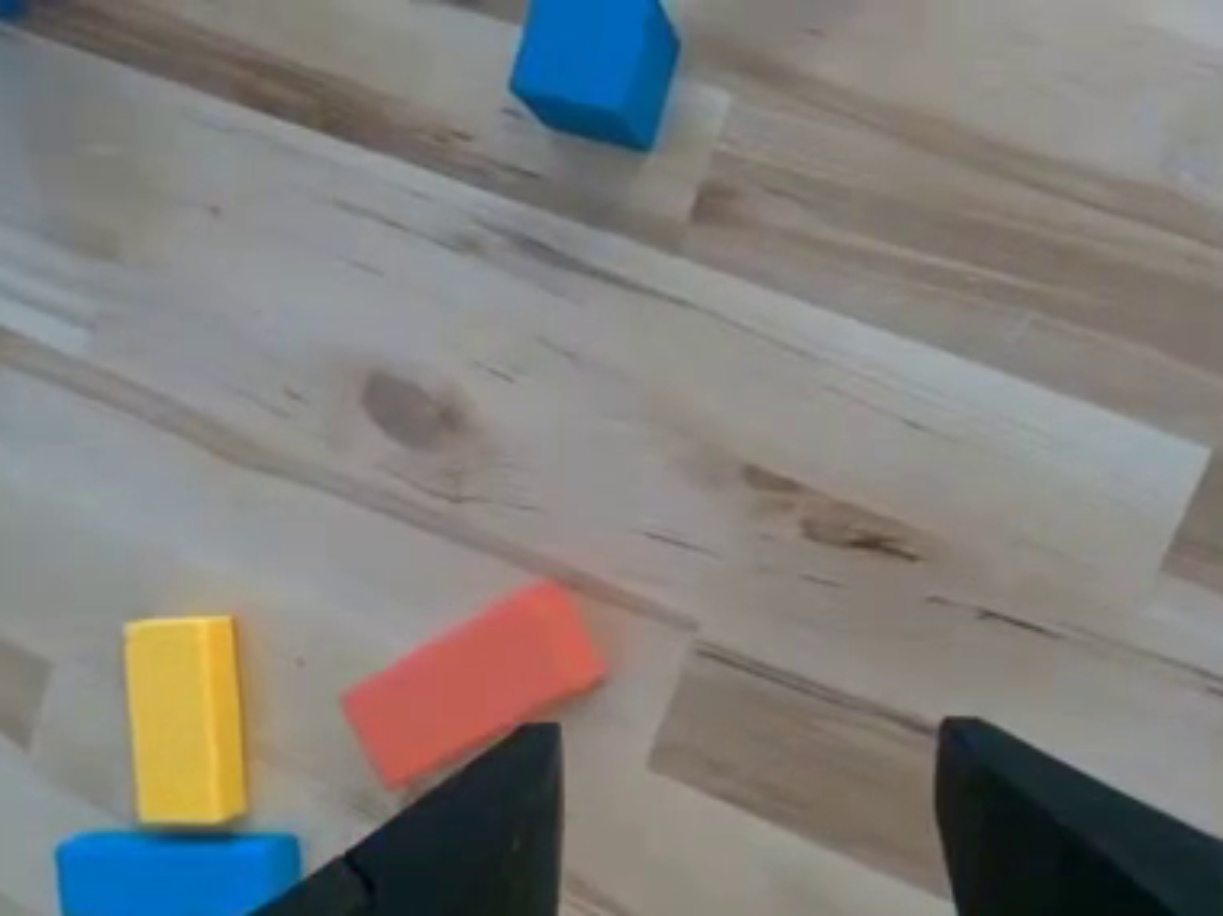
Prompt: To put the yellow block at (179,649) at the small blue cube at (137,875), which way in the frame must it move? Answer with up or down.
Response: down

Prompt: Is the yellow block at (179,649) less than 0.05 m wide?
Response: Yes.

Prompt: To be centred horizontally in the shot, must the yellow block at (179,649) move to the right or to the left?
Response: right

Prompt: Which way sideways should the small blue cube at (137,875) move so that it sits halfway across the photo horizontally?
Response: right

